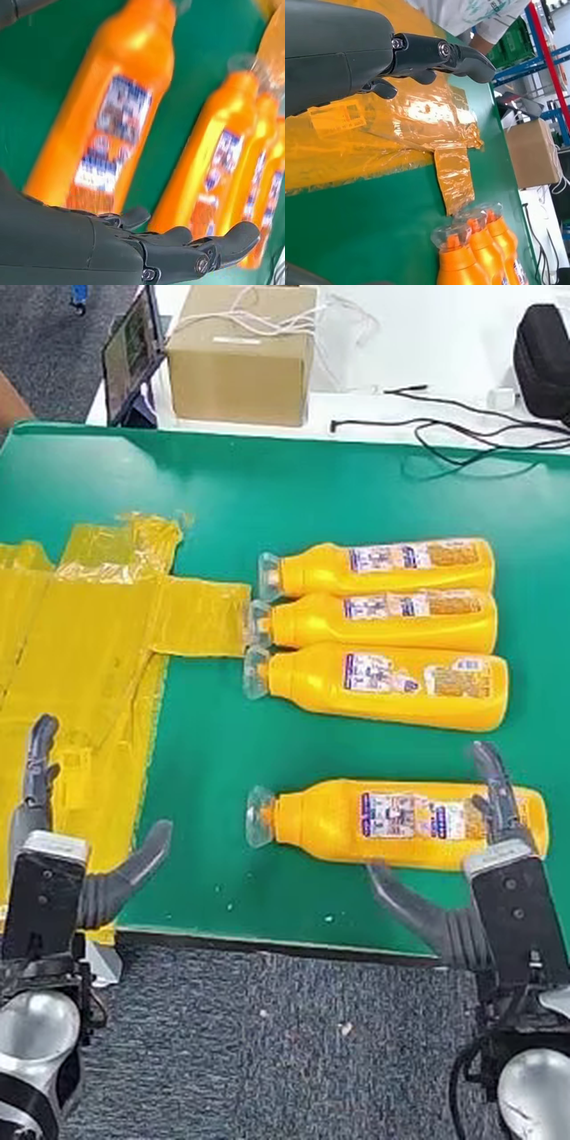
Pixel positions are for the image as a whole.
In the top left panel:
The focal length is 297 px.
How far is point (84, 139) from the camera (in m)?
0.236
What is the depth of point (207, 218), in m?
0.365
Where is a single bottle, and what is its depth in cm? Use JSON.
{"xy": [101, 110], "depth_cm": 24.0}
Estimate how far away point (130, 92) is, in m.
0.252
